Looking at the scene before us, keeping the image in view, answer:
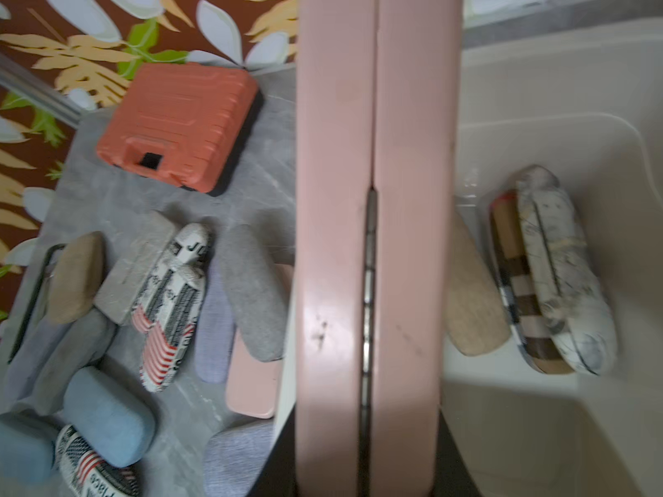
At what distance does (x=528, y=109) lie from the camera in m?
0.196

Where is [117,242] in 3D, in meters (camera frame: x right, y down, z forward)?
(-0.377, -0.010, 0.515)

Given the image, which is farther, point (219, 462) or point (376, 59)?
point (219, 462)

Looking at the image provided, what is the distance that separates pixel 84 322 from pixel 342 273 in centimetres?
54.2

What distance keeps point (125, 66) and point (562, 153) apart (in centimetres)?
74.5

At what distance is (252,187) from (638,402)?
456mm

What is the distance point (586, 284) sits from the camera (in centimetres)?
18.1

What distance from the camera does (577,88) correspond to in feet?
0.574

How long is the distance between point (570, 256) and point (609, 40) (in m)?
0.123

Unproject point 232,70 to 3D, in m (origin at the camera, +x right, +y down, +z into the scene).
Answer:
(-0.152, -0.259, 0.442)

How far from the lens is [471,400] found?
26.7 centimetres

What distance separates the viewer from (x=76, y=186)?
1.985 ft

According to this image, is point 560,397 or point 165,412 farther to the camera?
point 165,412

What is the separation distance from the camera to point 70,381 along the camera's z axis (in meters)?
0.419

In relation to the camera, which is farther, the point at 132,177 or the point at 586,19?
the point at 132,177

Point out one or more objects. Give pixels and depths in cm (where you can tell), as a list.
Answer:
- plaid (519,284): 23.4 cm
- storage box (596,52): 15.5 cm
- pink glasses case (382,258)

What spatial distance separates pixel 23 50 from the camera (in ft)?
1.858

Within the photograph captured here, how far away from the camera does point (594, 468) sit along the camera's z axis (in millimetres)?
206
